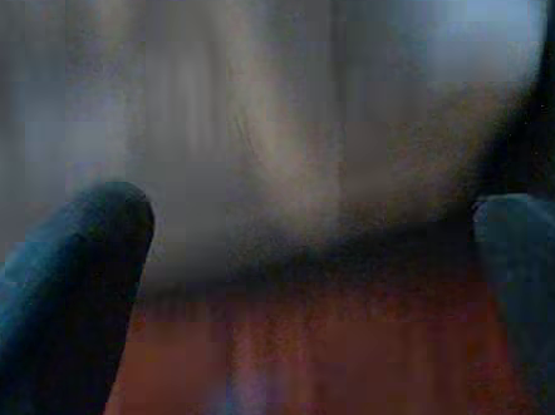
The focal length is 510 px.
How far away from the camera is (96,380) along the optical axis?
0.077 metres

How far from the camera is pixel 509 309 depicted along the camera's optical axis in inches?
3.62

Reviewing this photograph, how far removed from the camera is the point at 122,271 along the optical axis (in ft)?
0.278

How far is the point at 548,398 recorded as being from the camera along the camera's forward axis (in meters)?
0.080

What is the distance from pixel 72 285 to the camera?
0.067 metres

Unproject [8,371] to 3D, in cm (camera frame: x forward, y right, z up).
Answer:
(5.8, -3.0, -1.8)

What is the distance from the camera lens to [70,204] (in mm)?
82

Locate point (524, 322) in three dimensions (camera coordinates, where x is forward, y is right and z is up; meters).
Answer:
(0.085, 0.042, -0.020)

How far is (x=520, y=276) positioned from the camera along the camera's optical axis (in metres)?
0.085

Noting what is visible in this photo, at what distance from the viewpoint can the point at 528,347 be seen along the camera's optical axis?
0.085 metres

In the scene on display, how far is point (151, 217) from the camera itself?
0.343 ft

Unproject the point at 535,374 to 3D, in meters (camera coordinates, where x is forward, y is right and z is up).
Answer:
(0.083, 0.043, -0.028)
